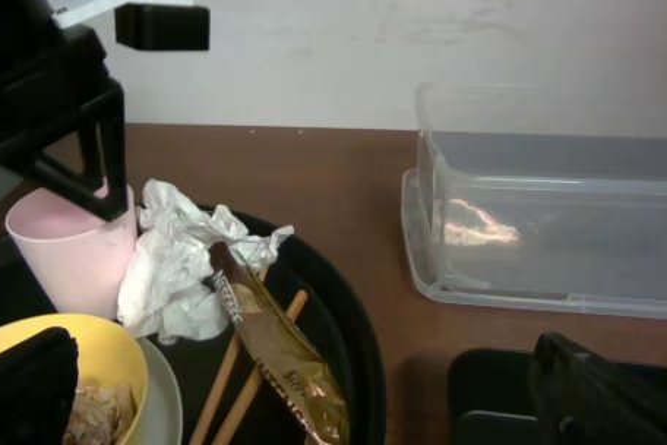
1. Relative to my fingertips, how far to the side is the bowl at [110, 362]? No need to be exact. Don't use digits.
ten centimetres to the left
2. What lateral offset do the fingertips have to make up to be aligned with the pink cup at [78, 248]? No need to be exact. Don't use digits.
thirteen centimetres to the left
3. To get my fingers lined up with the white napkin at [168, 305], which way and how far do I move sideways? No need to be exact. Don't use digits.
nine centimetres to the left
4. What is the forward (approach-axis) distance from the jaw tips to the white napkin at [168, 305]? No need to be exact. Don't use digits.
eighteen centimetres
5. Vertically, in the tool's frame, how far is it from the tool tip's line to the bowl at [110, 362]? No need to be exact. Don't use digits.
thirteen centimetres down
